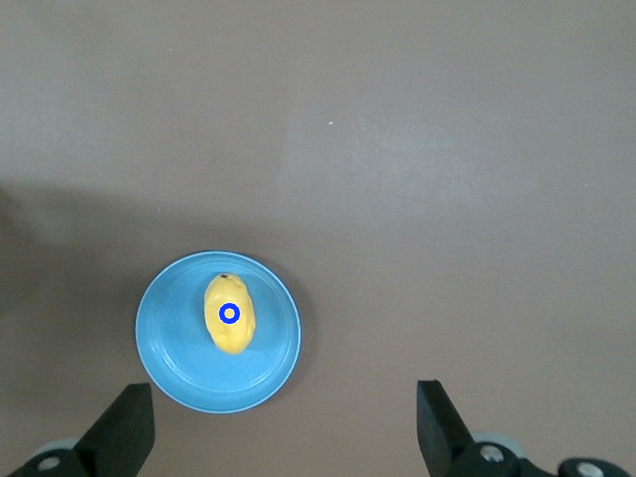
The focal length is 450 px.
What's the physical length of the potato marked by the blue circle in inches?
Around 3.5 in

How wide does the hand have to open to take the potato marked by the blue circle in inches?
Around 2.2 in

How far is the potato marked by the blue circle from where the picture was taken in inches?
Around 19.1 in

